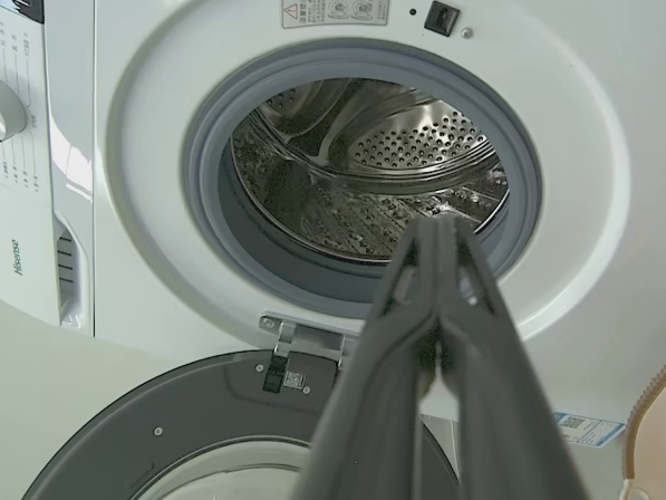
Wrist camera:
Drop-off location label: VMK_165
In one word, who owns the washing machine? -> Unknown
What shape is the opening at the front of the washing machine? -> The opening is round.
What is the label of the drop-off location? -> The drop-off location label is VMK_165.
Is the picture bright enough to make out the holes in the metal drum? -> Yes, the lighting is bright enough to see the holes in the drum.
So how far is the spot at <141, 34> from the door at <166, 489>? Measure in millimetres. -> I'd say 427 mm.
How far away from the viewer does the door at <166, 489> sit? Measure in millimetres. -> 592 mm.
